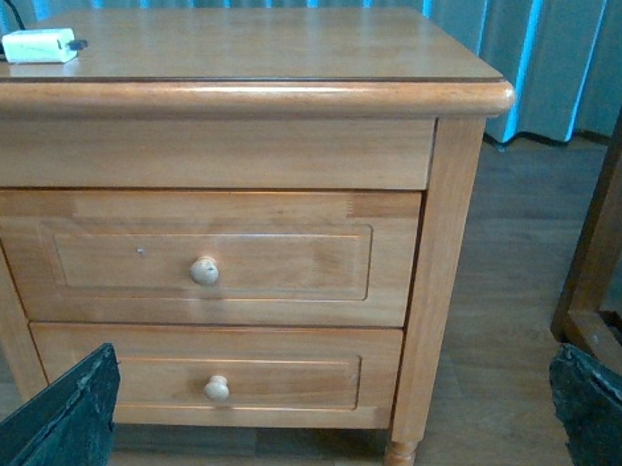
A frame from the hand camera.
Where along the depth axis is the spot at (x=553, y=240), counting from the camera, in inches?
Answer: 45.5 inches
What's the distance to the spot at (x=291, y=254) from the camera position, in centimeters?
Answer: 46.7 centimeters
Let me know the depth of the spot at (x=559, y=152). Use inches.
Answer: 62.6 inches
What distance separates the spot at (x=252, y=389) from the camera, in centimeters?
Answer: 55.9 centimeters
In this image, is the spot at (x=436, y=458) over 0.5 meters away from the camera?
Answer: Yes
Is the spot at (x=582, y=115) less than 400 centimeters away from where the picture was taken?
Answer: Yes
